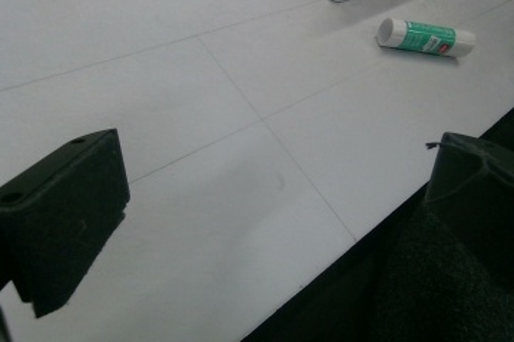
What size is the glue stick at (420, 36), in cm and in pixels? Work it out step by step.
Real span ≈ 9.8 cm
Endpoints: (378, 30), (472, 45)
Apparent span = √((472 - 378)² + (45 - 30)²) = 95 px
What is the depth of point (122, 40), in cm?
22.9
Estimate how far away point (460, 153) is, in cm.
7.7
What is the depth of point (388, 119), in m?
0.26
